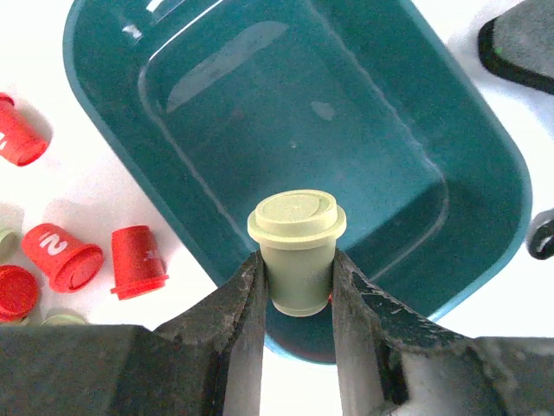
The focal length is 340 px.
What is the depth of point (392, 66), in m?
0.21
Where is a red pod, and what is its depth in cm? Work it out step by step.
Pixel: (70, 262)
Edge pixels: (48, 279), (71, 234)
Apparent span = sqrt((71 - 48)^2 + (279 - 234)^2) = 51 px
Real span: about 3.0 cm
Distance = focal length * real span / apparent span = 340 * 3.0 / 51 = 20.0 cm
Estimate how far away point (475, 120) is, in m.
0.18
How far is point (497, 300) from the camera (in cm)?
23.4
